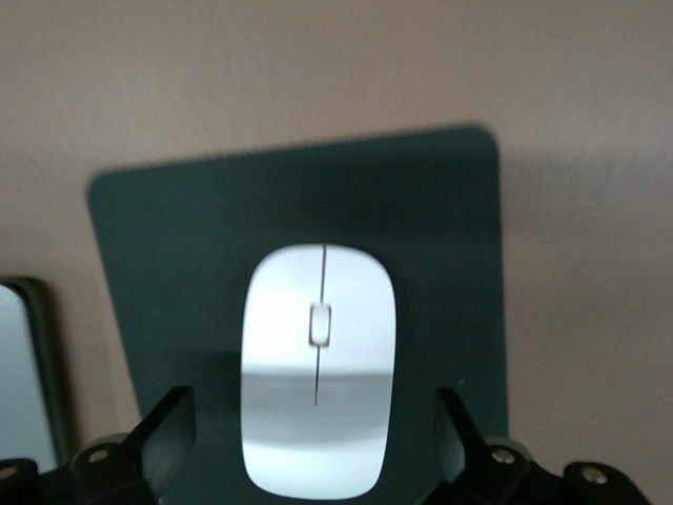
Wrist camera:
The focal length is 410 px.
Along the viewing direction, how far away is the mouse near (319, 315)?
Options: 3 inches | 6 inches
6 inches

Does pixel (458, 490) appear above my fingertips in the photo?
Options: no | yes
no

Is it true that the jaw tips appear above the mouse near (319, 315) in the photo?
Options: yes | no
no

